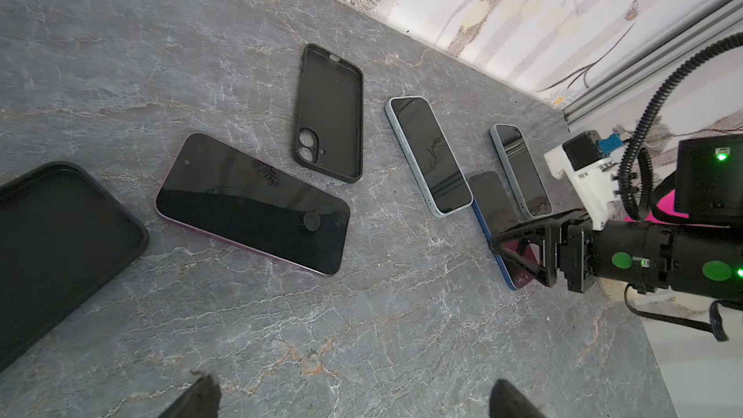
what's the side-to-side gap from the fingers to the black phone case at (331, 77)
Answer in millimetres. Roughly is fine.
22 mm left to line up with the black phone case at (331, 77).
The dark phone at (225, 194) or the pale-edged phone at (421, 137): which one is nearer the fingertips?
It's the dark phone.
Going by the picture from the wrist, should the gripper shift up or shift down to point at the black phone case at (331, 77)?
Up from the camera's view.
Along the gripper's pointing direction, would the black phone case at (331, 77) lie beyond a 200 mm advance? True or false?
true
